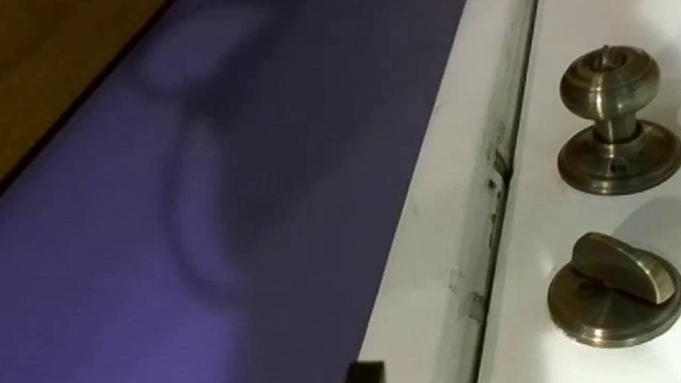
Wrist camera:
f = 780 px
To pick up the lock, how wide is it across? Report lengths in cm.
6.0 cm

Could you tell me how far apart the knob near (x=611, y=114) and the lock near (x=617, y=294) really are? Report lengths in cm.
10.5 cm

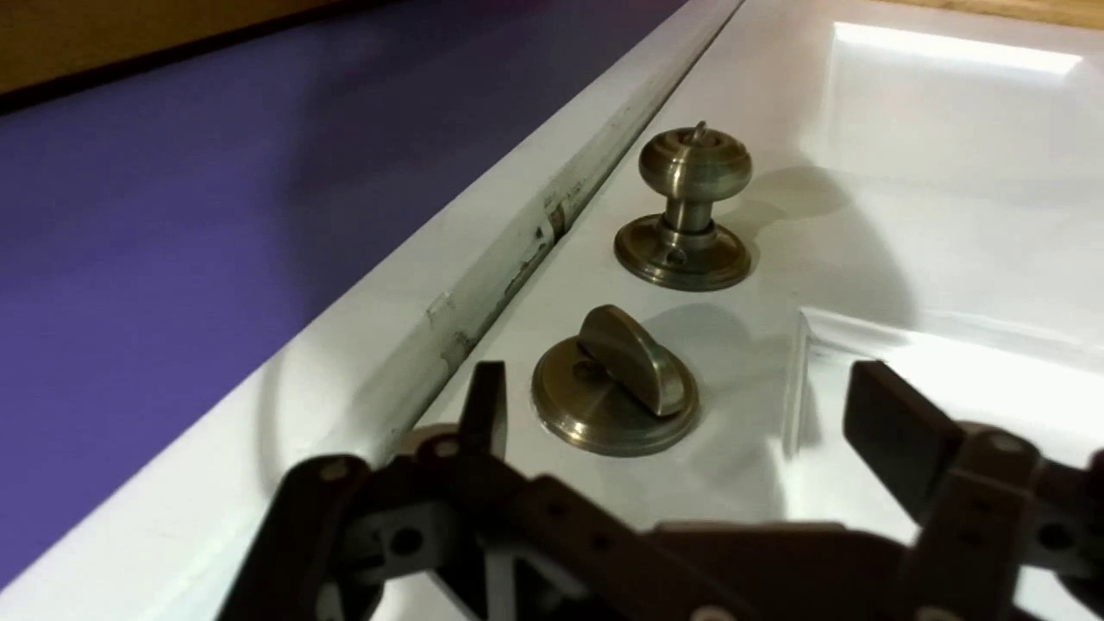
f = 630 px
To pick up the raised thumb-turn, how wide is it across? Report lengths in cm.
2.0 cm

Could you tell me how far apart the raised thumb-turn near (x=633, y=359) and the brass door knob near (x=694, y=169) really are? Report lengths in cm.
10.6 cm

